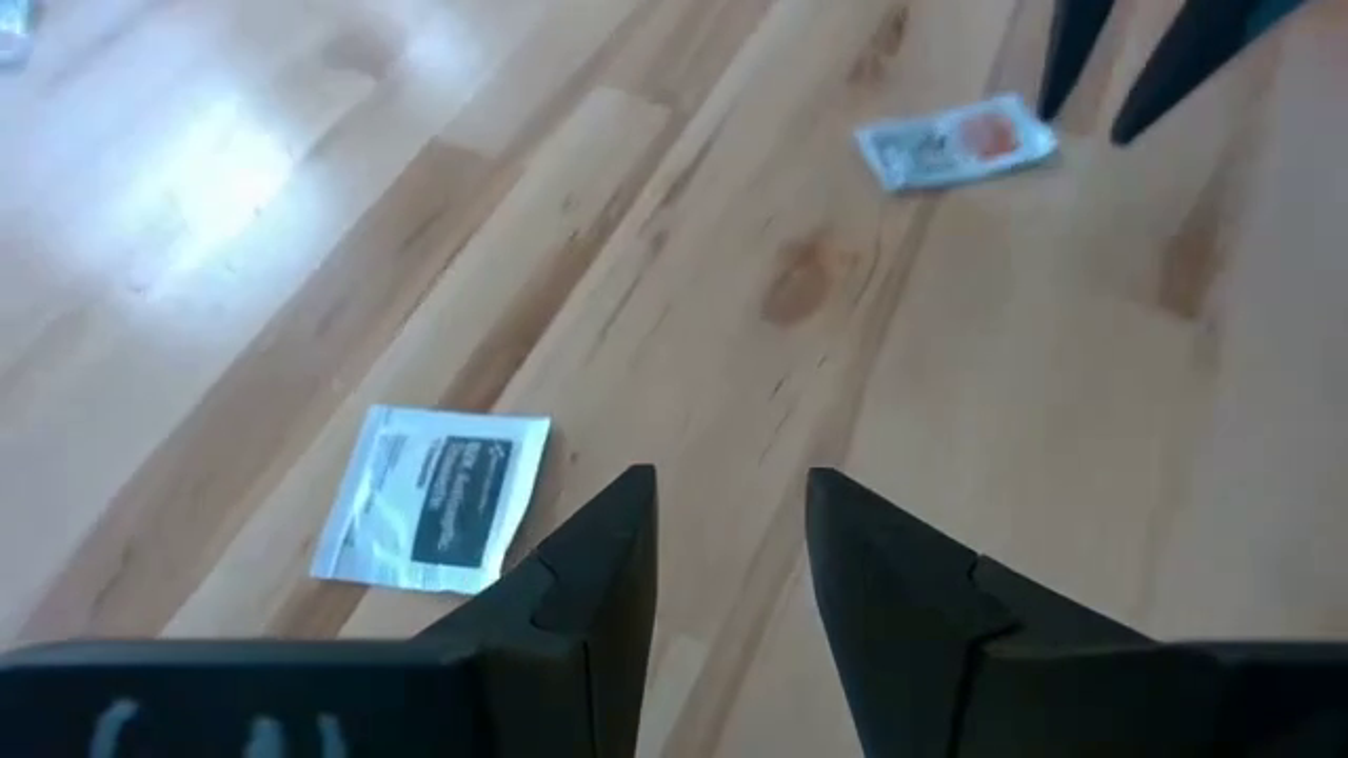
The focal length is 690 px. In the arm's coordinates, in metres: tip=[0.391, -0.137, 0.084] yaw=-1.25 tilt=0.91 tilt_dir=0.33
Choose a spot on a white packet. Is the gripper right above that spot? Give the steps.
White packet: pixel (443, 472)
Where the gripper would land: (722, 617)
Error right in the image ≈ -0.079 m
Error up in the image ≈ 0.041 m
Image right, in the arm's axes = (cos(yaw), sin(yaw)) = (cos(-1.25), sin(-1.25)) = (0.315, -0.949)
Image up, in the arm's axes = (-sin(yaw), cos(yaw)) = (0.949, 0.315)
Move = error right × image right + error up × image up = -0.079 × (0.315, -0.949) + 0.041 × (0.949, 0.315) = (0.014, 0.088) m
New position = tip + move = (0.391, -0.137) + (0.014, 0.088) = (0.405, -0.049) m
Distance to move = √(0.014² + 0.088²) = 0.089 m
Lined up (within 0.02 m)? 0.089 ≥ 0.02, so no
